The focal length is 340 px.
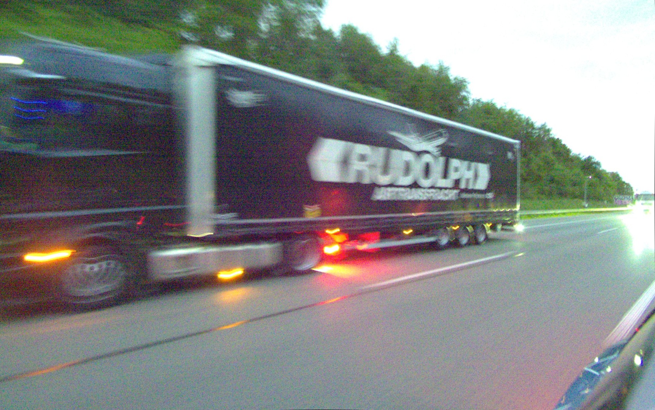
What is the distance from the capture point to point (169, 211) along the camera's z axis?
5308 millimetres

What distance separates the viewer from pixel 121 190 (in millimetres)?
4882

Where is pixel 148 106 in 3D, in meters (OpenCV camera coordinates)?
(-2.63, -1.37, 5.09)

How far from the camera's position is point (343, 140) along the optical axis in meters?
7.68

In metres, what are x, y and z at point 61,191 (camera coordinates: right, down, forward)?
(-3.52, -0.13, 4.57)

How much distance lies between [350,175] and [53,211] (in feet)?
17.8

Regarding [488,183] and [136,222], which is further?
[488,183]

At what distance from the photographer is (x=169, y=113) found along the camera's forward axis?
5.36 m

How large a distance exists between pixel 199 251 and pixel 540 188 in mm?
70467

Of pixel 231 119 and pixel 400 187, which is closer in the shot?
pixel 231 119

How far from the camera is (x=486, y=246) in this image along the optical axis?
1161 cm

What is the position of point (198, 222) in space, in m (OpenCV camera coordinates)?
(-2.06, 0.34, 5.60)

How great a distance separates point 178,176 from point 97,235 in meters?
1.37

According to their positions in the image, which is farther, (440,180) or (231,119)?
(440,180)

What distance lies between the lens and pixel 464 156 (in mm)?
11156

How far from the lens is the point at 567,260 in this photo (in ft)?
29.2

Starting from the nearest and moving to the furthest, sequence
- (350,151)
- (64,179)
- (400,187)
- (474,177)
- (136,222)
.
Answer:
(64,179) < (136,222) < (350,151) < (400,187) < (474,177)

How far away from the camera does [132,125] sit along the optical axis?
17.0 ft

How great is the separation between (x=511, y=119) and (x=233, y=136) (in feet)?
242

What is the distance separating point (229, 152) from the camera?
607cm

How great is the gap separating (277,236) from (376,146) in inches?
132

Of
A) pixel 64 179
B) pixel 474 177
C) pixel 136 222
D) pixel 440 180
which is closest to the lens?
pixel 64 179

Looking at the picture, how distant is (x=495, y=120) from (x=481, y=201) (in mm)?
48281
